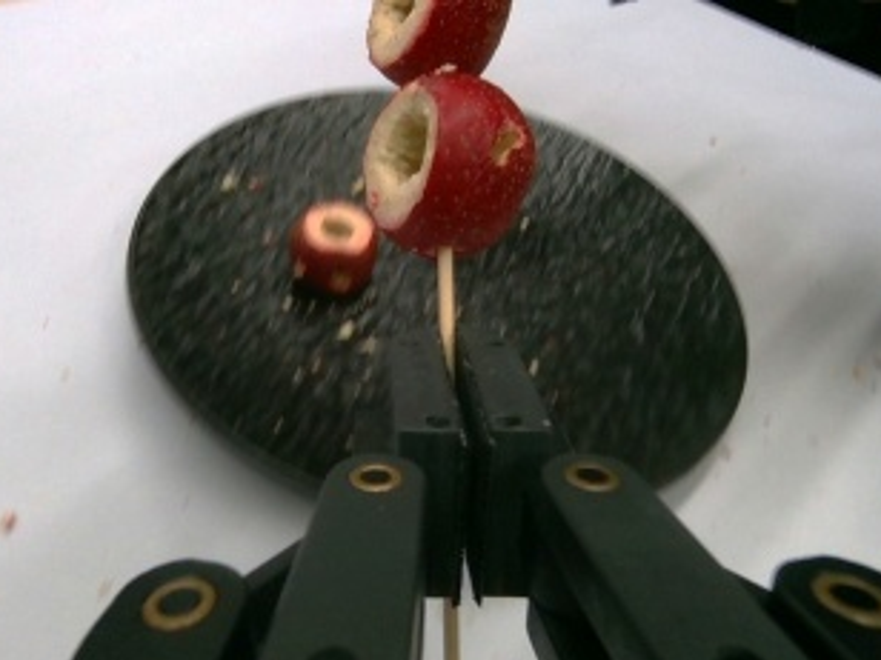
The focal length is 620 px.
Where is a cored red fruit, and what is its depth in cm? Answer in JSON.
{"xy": [447, 164], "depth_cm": 8.4}
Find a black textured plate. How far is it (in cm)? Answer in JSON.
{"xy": [599, 287], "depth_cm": 22.8}
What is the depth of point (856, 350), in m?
0.241
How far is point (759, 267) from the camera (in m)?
0.268
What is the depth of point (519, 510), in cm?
7.7
